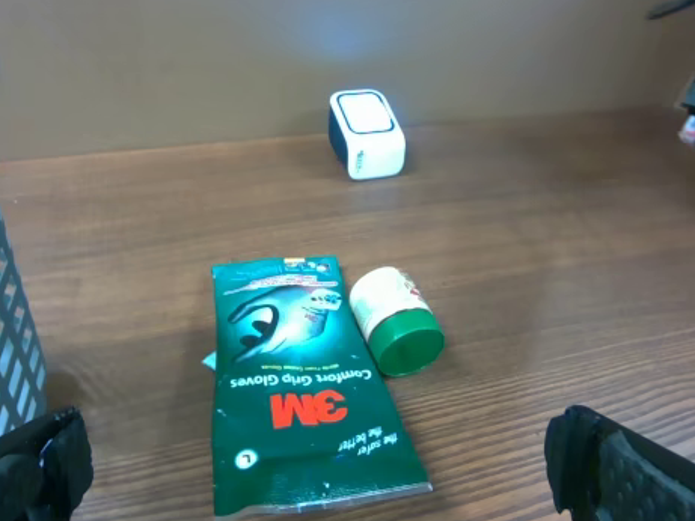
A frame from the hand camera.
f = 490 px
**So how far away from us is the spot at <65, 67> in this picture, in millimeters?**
628 millimeters

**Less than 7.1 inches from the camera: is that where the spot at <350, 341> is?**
no

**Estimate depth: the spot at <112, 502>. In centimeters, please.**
34.9 centimeters

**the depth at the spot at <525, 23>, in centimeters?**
80.4 centimeters

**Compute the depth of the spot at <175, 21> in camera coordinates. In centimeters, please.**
63.6 centimeters

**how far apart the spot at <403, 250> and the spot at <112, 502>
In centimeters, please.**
39.6 centimeters

